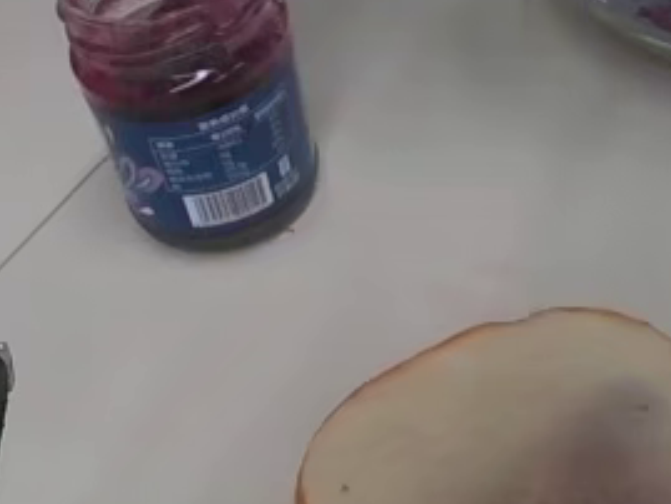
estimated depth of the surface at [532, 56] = 12.4 inches.
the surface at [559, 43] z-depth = 12.5 inches.
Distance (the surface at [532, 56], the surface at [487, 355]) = 5.0 inches.
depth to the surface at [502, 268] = 10.2 inches.
